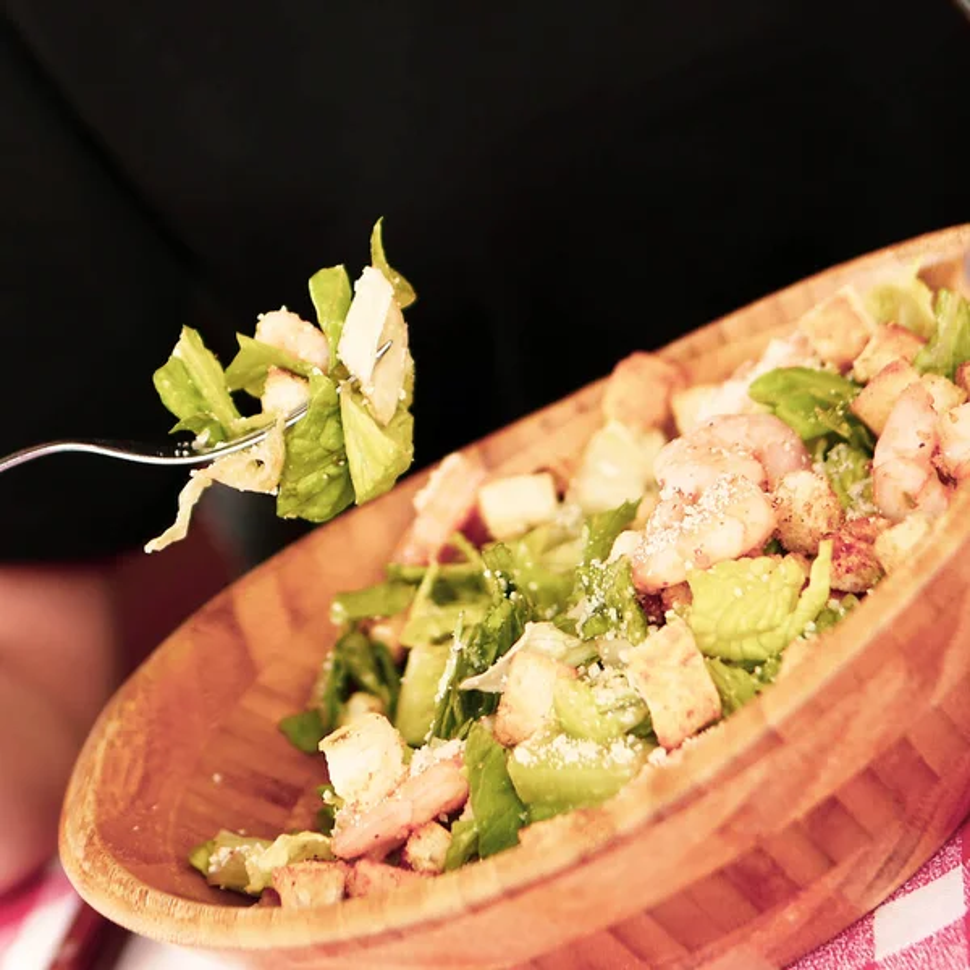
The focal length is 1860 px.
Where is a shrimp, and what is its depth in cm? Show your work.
Position in the image: (731, 453)
Opposite edges: (653, 466), (802, 442)
Apparent size = sqrt((802 - 653)^2 + (466 - 442)^2) = 151 px
Real size: about 4.5 cm
Depth = focal length * real size / apparent size = 1860 * 4.5 / 151 = 55.4 cm
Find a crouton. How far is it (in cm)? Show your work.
Position in the image: (674, 684)
Opposite edges: (660, 629), (687, 736)
Apparent size = sqrt((687 - 660)^2 + (736 - 629)^2) = 110 px
Real size: about 2.8 cm
Depth = focal length * real size / apparent size = 1860 * 2.8 / 110 = 47.3 cm
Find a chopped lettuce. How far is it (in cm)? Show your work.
Position in the image: (316, 459)
Opposite edges: (311, 521), (325, 377)
Apparent size = sqrt((325 - 311)^2 + (521 - 377)^2) = 145 px
Real size: about 4.2 cm
Depth = focal length * real size / apparent size = 1860 * 4.2 / 145 = 53.9 cm
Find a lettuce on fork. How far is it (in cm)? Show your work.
Position in the image: (298, 375)
Opposite edges: (146, 547), (414, 298)
Apparent size = sqrt((414 - 146)^2 + (547 - 298)^2) = 366 px
Real size: about 10.7 cm
Depth = focal length * real size / apparent size = 1860 * 10.7 / 366 = 54.4 cm
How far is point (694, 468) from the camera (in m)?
0.54
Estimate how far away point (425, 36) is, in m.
0.73
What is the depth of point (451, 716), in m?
0.55
